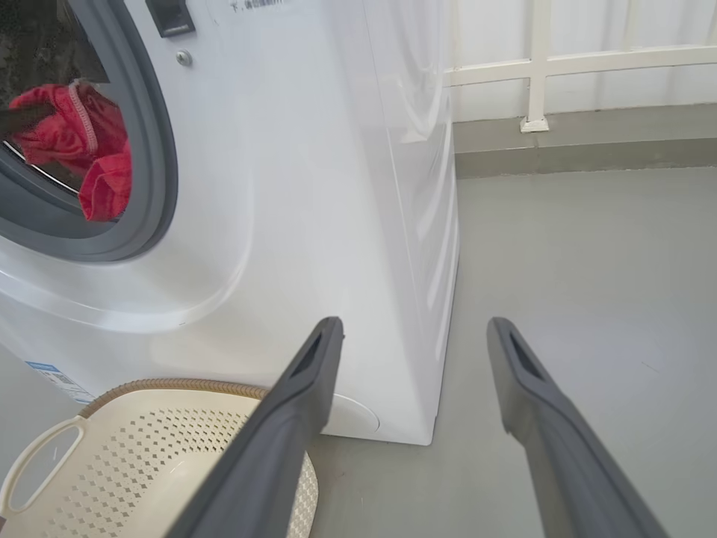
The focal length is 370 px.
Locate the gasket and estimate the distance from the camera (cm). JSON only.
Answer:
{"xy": [158, 150], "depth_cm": 24.9}

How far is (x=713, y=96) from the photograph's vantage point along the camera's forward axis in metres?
0.774

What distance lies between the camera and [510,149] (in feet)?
2.686

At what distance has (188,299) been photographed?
0.351 meters

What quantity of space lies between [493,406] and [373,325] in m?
0.258

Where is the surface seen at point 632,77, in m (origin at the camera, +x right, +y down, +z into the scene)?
(0.670, -0.472, 0.802)

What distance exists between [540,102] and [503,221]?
339 mm

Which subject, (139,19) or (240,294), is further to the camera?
(240,294)

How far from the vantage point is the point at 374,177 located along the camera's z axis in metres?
0.209

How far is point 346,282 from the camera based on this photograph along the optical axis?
0.258 metres

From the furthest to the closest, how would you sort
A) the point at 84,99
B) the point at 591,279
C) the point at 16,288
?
the point at 591,279
the point at 16,288
the point at 84,99

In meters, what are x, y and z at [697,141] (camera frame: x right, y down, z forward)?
(0.719, -0.273, 0.678)

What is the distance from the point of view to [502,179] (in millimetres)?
836

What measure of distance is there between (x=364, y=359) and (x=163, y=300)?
201 millimetres

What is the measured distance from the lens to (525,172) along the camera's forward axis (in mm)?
832

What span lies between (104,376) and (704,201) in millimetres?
1030

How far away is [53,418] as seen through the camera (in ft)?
2.054
